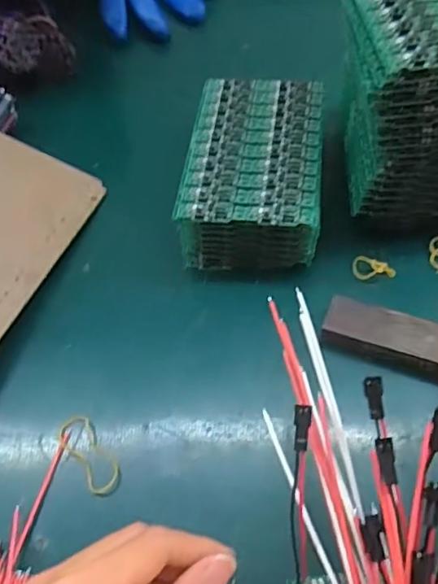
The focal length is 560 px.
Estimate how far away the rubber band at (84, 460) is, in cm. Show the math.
Edges: (69, 419), (113, 492)
True size ≈ 5.0 cm
Size in pixels = √((113 − 69)² + (492 − 419)²) = 85 px
Depth = focal length × true size ÷ size in pixels = 560 × 5.0 ÷ 85 = 32.9 cm
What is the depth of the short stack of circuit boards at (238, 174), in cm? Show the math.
Edges: (247, 79), (247, 270)
True size ≈ 14.0 cm
Size in pixels = 270 − 79 = 191 px
Depth = focal length × true size ÷ size in pixels = 560 × 14.0 ÷ 191 = 41.0 cm
